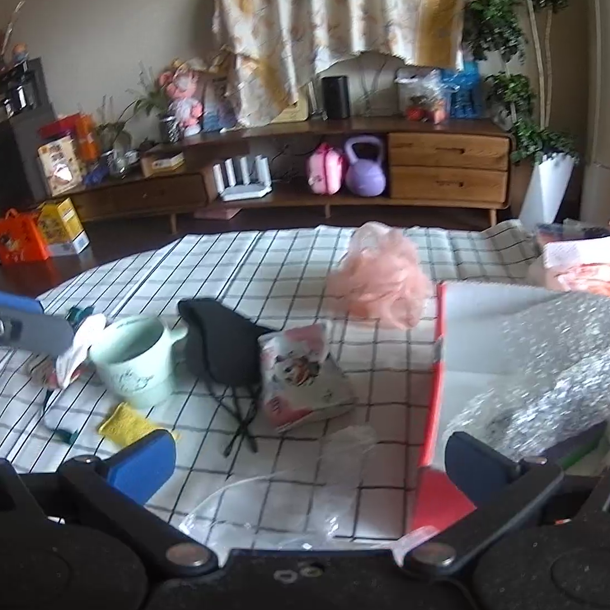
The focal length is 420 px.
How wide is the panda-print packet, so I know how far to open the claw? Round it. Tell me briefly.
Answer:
Somewhere near 3in.
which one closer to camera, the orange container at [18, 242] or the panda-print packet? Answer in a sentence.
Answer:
It's the panda-print packet.
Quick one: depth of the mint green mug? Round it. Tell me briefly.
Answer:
About 15in from the camera.
